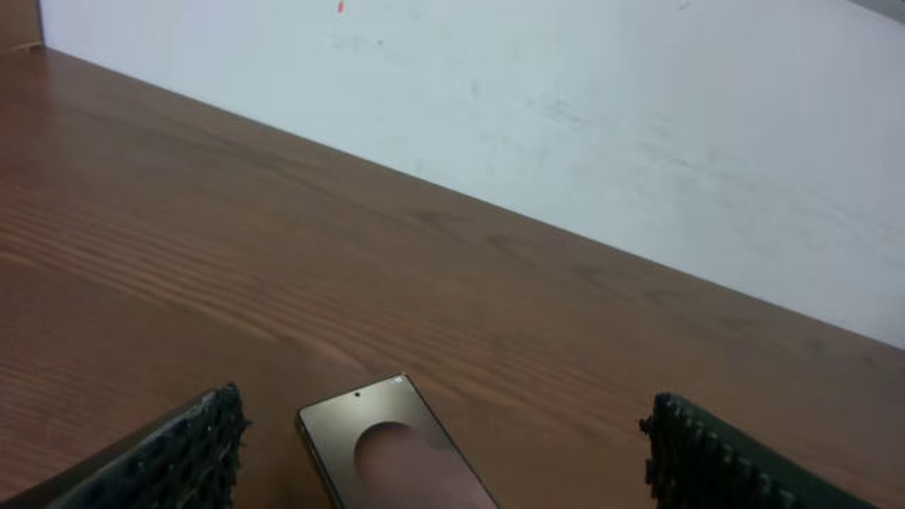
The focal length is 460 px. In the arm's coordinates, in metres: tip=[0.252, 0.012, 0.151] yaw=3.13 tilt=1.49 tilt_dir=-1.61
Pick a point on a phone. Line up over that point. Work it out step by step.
Phone: at (390, 464)
Spot straight below the gripper: below the image
Offset right in the image: about 0.016 m
Offset up in the image: about 0.092 m
Image right, in the arm's axes = (cos(yaw), sin(yaw)) = (cos(3.13), sin(3.13)) = (-1.000, 0.012)
Image up, in the arm's axes = (-sin(yaw), cos(yaw)) = (-0.012, -1.000)
Move = offset right * image right + offset up * image up = 0.016 * (-1.000, 0.012) + 0.092 * (-0.012, -1.000) = (-0.017, -0.092) m
Target = tip + move = (0.252, 0.012) + (-0.017, -0.092) = (0.235, -0.080) m
Length of the move = sqrt((-0.017)^2 + (-0.092)^2) = 0.094 m
Lined up already (within 0.02 m)? 0.094 >= 0.02, so no
